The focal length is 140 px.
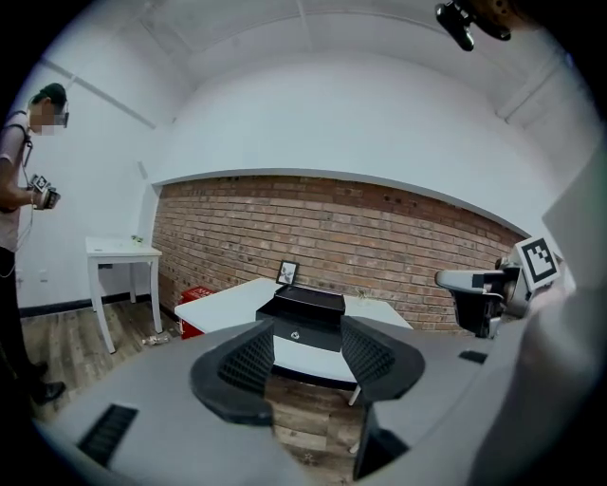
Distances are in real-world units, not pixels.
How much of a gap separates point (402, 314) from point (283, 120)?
58.66 inches

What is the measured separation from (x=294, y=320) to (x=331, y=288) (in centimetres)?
42.0

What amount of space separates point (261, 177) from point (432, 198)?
118.3cm

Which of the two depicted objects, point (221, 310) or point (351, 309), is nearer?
point (221, 310)

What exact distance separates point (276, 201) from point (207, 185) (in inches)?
28.15

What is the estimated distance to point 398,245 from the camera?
76.3cm

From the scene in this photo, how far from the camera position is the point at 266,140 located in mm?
802

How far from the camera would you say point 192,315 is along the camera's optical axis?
1.086 ft

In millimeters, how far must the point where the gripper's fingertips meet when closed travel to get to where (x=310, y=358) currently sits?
273

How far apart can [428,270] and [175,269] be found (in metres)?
2.034

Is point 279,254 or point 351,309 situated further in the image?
point 279,254

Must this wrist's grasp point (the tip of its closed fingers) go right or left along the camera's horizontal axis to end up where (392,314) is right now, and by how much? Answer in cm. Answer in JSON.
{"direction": "right", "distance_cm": 39.6}

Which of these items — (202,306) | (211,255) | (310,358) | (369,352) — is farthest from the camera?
(211,255)

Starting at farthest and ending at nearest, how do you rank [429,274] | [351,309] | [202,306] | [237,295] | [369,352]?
[429,274] → [351,309] → [237,295] → [202,306] → [369,352]

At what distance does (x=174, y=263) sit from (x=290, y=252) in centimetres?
121.1

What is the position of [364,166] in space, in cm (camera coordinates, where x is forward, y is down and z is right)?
(68.4, -41.9, 31.6)

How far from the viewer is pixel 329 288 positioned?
0.826m

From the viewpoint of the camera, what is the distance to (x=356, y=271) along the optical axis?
0.803 m

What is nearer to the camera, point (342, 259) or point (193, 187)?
point (342, 259)

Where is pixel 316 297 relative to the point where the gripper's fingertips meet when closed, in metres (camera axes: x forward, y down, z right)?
(0.401, 0.145, 0.030)

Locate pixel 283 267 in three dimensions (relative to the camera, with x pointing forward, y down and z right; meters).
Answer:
(0.857, 0.141, -0.140)

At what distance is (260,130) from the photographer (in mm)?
817

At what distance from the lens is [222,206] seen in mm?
1001

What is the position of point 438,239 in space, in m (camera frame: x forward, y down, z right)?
(0.711, -0.029, 0.837)

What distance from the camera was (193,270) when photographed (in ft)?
3.387

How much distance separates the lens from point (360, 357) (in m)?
0.071

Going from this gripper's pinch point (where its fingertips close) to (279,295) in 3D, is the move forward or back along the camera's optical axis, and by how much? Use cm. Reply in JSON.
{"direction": "forward", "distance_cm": 36.5}
